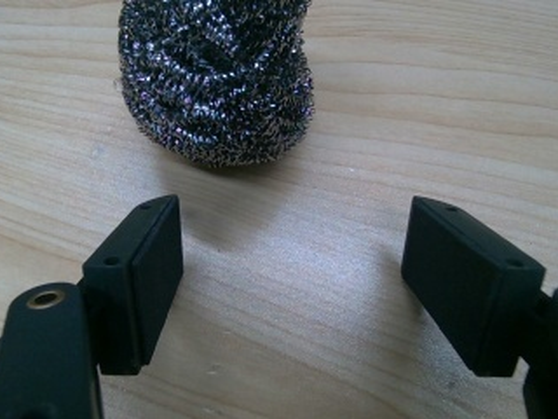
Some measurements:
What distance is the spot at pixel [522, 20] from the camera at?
around 16.7 centimeters
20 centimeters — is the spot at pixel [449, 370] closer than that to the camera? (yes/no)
yes
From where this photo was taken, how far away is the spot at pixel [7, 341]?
around 5.2 centimeters
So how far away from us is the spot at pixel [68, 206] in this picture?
around 11.6 centimeters
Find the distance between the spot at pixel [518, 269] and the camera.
around 6.4 centimeters
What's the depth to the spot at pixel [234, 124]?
around 9.3 centimeters
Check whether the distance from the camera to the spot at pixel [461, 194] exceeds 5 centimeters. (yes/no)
yes
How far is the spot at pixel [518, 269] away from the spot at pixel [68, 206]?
around 11.8 centimeters
